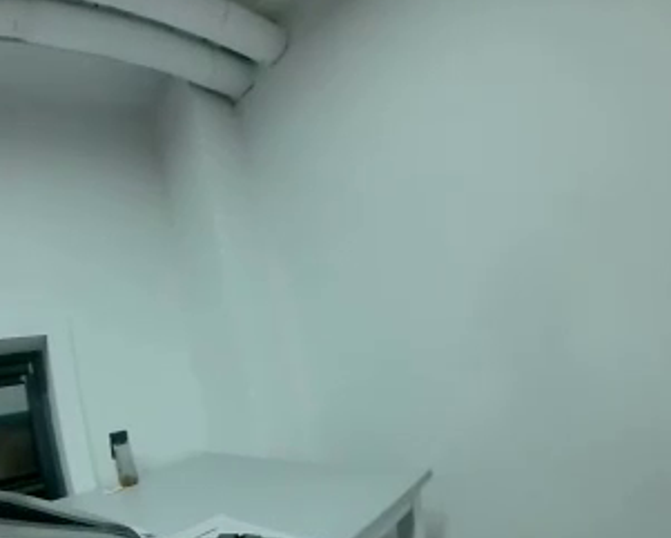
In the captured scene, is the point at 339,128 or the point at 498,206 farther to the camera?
the point at 339,128

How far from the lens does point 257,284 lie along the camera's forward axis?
4.289ft

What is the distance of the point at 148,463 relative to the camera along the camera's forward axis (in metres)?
1.002

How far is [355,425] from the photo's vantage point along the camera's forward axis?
3.536 feet

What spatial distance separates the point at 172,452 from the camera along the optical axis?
1.097 meters

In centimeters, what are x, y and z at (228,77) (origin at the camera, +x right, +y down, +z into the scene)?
(-44.7, -93.3, 155.5)

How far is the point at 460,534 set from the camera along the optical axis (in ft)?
2.609

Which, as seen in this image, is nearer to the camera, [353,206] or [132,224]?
[353,206]

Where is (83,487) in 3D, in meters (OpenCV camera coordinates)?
(-0.844, 0.714, 0.768)

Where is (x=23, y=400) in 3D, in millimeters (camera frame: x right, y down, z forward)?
(-1285, 472, 942)

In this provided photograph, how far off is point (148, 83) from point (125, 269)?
119.1cm

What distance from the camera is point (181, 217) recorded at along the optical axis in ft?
4.723

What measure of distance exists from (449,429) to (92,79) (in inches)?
88.12

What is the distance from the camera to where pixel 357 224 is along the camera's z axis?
1.198 metres

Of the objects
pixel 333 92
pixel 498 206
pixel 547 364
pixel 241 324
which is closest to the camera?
pixel 547 364

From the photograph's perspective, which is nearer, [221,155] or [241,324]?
[241,324]

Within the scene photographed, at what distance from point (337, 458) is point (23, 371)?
1.325 meters

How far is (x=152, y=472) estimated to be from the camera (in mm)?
954

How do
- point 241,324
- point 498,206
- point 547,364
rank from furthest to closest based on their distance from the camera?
point 241,324 → point 498,206 → point 547,364

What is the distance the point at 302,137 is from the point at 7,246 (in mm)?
1213

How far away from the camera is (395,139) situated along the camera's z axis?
1.157m

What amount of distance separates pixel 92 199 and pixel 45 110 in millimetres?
561

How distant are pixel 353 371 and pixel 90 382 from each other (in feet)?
3.183
